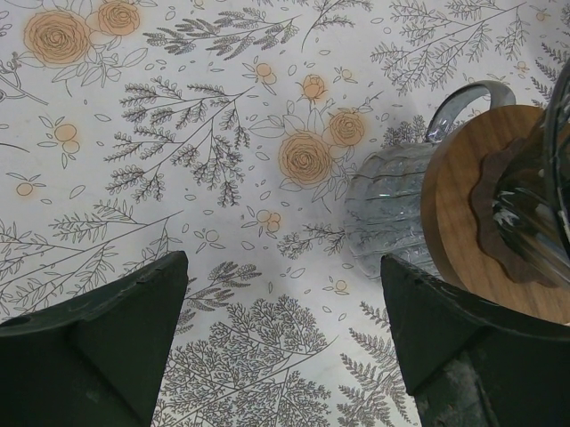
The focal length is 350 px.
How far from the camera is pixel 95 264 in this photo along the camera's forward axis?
0.213 m

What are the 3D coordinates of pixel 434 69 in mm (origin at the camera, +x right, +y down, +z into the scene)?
(121, -120, 281)

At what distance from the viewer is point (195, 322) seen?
21.9 cm

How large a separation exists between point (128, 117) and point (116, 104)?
12 mm

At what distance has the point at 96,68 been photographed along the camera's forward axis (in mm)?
228

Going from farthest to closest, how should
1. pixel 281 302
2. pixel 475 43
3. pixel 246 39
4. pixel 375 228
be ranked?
pixel 475 43
pixel 246 39
pixel 281 302
pixel 375 228

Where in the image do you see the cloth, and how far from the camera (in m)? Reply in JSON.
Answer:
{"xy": [285, 337], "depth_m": 0.229}

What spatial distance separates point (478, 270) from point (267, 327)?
135 millimetres

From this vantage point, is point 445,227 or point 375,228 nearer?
point 445,227

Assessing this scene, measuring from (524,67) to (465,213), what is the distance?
0.241 m

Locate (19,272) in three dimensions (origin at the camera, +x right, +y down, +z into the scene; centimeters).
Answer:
(-15.9, 3.3, 20.4)

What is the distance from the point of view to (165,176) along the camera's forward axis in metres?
0.228

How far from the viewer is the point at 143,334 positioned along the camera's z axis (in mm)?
105

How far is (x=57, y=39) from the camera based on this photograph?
226 mm

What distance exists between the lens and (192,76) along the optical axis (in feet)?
0.790

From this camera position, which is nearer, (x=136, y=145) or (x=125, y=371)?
(x=125, y=371)

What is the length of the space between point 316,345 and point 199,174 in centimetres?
13.9

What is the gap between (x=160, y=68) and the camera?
0.777 ft
